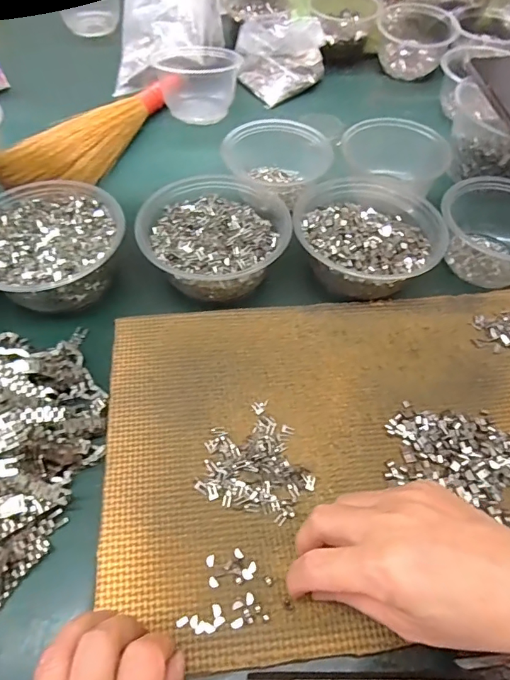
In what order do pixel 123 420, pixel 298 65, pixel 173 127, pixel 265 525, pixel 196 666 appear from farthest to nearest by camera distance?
pixel 298 65 → pixel 173 127 → pixel 123 420 → pixel 265 525 → pixel 196 666

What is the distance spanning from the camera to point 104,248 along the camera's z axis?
0.39 metres

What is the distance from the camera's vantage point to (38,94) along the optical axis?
0.66 meters

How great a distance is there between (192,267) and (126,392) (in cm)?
12.0

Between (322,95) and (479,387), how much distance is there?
47.7 cm

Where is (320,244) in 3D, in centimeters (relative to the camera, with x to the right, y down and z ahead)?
(5.9, -8.6, 41.3)

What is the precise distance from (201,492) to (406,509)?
5.59 inches

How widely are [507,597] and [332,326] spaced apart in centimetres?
24.4

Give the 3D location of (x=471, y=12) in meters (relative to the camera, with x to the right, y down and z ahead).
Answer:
(0.330, -0.499, 0.696)

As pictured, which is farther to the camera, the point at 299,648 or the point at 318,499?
the point at 318,499

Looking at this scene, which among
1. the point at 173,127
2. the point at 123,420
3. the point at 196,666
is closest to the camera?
the point at 196,666

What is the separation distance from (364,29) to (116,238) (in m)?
0.57

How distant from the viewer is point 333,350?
15.63 inches

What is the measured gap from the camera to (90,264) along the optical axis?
1.244 feet

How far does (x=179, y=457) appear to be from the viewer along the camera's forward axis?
33.5 centimetres

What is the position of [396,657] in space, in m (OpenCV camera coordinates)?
(0.085, 0.191, 0.274)

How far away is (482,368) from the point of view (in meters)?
0.39

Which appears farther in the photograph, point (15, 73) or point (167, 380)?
point (15, 73)

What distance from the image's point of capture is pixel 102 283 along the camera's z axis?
0.41 m

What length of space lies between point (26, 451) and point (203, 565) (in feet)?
0.46

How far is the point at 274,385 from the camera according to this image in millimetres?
373

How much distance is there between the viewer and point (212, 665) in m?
0.26

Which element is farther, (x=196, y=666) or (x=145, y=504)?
(x=145, y=504)
